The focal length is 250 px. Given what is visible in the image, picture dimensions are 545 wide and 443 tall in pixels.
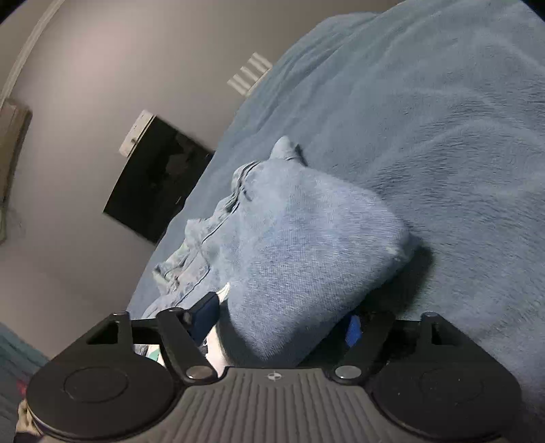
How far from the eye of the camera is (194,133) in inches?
61.29

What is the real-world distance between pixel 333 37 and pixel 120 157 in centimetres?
172.2

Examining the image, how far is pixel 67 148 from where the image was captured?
140.1cm

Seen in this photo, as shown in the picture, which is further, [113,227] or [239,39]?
[113,227]

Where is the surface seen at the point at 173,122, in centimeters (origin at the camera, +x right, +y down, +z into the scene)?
(-67.5, -78.3, 150.1)

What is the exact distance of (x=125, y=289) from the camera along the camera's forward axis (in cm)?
195.6

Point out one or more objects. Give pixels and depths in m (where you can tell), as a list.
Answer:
- blue fleece blanket (443, 119)
- folded denim jacket (307, 245)
- dark screen (157, 191): 1.552 m

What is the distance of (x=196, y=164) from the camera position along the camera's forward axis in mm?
1551

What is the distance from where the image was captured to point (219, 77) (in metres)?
1.410

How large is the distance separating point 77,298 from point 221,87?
2254 millimetres

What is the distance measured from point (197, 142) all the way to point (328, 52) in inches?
52.01

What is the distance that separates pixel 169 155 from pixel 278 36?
1096mm

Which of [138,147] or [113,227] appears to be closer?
[138,147]

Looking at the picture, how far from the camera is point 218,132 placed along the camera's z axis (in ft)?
5.171

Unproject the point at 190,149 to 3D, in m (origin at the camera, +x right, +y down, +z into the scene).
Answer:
(-0.531, -0.567, 1.497)

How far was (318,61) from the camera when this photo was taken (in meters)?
0.364

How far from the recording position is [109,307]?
2012 mm
